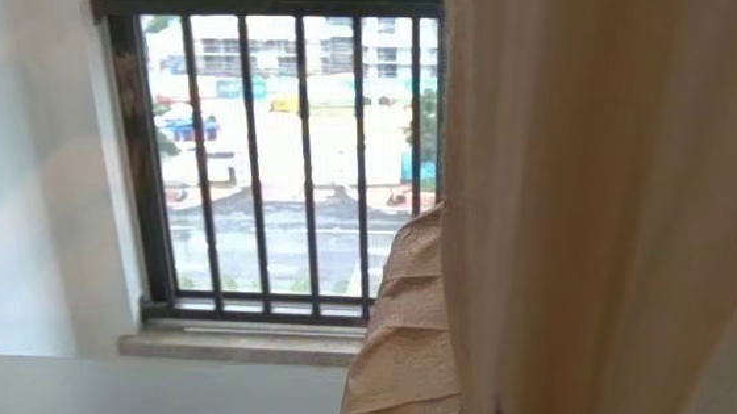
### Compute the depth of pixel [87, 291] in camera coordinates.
Roughly 71.8 inches.

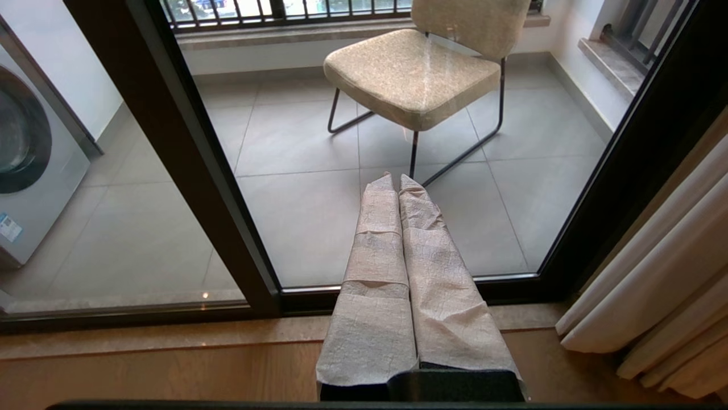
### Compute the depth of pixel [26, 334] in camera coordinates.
Roughly 47.2 inches.

